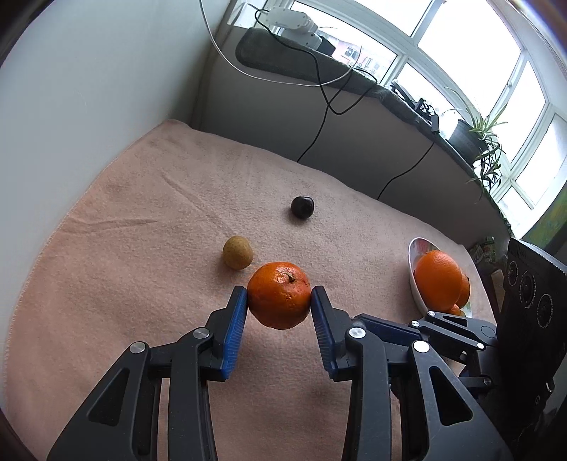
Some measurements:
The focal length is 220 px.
From the image, the width of the small brownish-yellow fruit is estimated at 2.5 cm.
In the real scene, the tangerine at (279,294) and the pink towel at (142,227) are separated by 13.5 cm, point to point.
Depth comparison of the small brownish-yellow fruit and the white bowl: the farther is the white bowl.
